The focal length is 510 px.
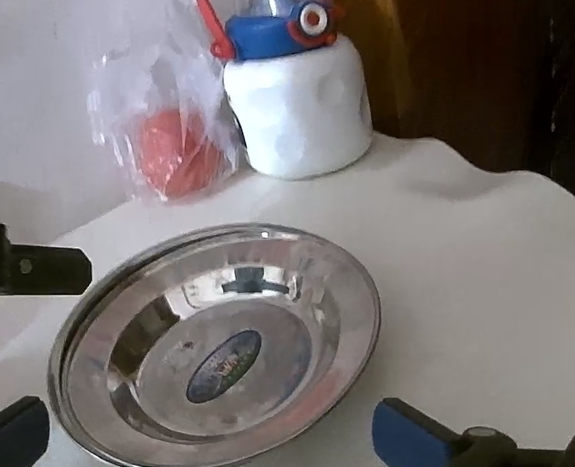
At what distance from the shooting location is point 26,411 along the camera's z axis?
0.10 metres

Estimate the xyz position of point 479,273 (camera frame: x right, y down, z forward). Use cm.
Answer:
(11.0, 2.1, 27.3)

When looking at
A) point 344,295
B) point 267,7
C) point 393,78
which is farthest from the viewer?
point 393,78

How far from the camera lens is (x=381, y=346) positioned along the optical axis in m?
0.25

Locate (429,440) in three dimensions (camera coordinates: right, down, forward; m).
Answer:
(0.031, 0.042, 0.097)

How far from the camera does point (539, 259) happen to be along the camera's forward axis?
27.2cm

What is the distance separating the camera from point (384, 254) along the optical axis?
0.31 m

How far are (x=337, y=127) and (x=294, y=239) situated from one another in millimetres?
134

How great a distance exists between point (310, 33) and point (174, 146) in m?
0.14

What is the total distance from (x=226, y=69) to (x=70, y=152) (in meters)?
0.15

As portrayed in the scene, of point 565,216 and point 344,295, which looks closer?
point 344,295

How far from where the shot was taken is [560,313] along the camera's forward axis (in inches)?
9.34

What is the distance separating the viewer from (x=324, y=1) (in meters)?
0.35

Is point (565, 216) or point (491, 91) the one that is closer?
point (565, 216)

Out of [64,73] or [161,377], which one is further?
[64,73]

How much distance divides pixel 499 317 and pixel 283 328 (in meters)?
0.11

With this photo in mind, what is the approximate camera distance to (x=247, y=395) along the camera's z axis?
0.23m

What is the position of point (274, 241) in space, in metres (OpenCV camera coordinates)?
(-0.007, 0.005, 0.286)

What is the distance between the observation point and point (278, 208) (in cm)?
37.5

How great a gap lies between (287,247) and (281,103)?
0.13 meters

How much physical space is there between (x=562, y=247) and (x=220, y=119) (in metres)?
0.27

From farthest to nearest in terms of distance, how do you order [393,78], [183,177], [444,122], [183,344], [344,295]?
1. [444,122]
2. [393,78]
3. [183,177]
4. [183,344]
5. [344,295]

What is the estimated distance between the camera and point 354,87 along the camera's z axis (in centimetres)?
37.4
